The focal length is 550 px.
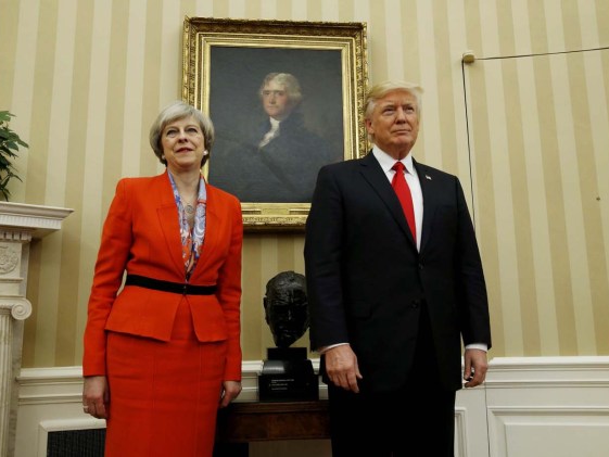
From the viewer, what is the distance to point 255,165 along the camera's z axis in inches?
103

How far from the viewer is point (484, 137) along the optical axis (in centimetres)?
280

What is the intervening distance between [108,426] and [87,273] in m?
1.05

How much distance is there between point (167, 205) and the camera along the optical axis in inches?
68.5

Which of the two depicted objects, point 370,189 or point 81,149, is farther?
point 81,149

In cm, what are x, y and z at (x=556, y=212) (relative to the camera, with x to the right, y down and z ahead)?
(126, -8, 275)

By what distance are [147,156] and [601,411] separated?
8.00ft

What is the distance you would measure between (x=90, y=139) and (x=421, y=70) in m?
1.68

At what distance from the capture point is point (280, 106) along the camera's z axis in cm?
270

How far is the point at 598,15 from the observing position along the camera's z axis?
292cm

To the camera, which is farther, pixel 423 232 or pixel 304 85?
pixel 304 85

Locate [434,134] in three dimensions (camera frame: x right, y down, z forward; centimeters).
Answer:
(66, -48, 277)

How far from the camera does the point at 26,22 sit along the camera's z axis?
2.65 meters

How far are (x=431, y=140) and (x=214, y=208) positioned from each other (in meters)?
1.38

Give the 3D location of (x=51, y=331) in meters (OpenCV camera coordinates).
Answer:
(-1.13, 0.46, 2.44)

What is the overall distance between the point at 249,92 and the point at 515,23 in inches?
57.7

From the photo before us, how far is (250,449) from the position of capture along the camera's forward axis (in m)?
2.49

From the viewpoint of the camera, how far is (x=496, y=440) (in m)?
2.54

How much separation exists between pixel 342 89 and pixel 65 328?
1717mm

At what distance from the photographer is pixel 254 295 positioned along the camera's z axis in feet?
8.46
